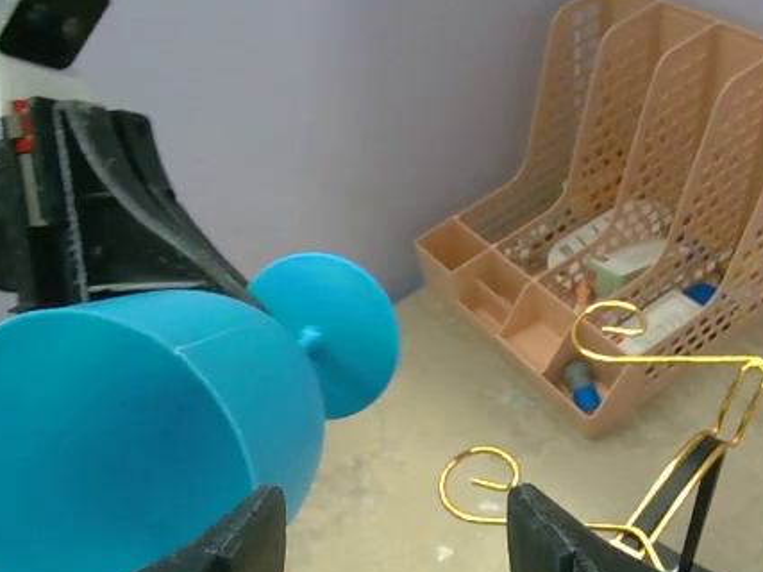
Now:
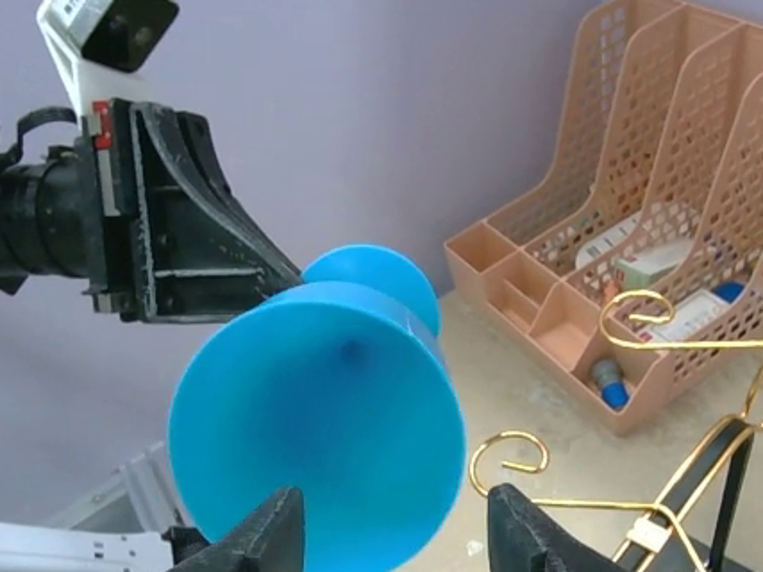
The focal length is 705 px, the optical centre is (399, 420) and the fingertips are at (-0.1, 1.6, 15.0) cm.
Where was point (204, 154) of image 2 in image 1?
[144, 156]
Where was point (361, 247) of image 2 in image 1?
[312, 255]
